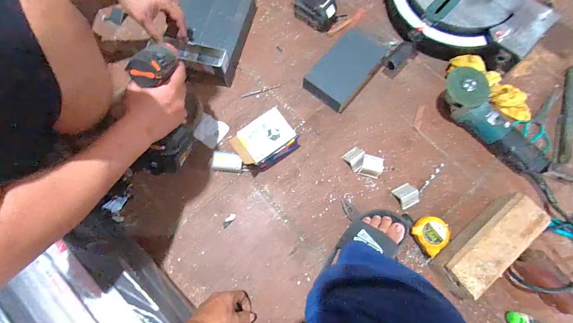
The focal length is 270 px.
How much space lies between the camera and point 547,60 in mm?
740

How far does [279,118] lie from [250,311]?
42.2cm

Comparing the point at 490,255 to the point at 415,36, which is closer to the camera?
the point at 490,255

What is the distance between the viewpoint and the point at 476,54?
0.71 meters

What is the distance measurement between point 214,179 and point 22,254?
36.8cm

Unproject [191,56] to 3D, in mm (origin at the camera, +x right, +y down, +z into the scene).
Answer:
(-248, -273, 698)

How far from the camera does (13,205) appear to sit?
0.30m

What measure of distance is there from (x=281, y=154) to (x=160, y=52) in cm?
31.9

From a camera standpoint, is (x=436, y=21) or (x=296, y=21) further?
(x=296, y=21)

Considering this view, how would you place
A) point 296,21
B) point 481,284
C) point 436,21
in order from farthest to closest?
point 296,21 > point 436,21 > point 481,284

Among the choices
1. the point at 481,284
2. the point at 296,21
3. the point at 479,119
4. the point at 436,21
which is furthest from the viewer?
the point at 296,21

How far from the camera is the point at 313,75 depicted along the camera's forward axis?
691mm

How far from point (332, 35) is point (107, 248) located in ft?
2.48

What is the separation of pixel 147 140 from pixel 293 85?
40.6 centimetres

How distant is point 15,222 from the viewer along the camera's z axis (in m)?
0.31

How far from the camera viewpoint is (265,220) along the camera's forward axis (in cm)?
63.1

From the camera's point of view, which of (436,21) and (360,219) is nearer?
(360,219)

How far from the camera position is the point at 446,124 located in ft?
2.25

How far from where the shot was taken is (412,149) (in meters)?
0.67

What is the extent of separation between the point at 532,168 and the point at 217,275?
755 mm

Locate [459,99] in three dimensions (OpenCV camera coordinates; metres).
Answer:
(0.412, -0.147, 0.638)

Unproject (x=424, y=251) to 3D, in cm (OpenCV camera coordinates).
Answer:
(30.4, 19.9, 58.9)

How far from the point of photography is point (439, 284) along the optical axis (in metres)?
0.57
